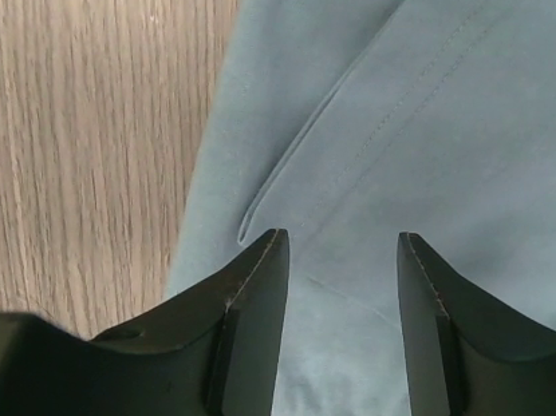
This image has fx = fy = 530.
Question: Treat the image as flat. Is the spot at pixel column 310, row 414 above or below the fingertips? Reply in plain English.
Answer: The spot at pixel column 310, row 414 appears below the fingertips in the image.

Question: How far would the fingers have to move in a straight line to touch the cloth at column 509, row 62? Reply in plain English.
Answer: Straight-line range from the fingertips to the cloth at column 509, row 62: 8.2 centimeters.

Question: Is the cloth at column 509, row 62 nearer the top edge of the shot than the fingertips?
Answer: Yes.

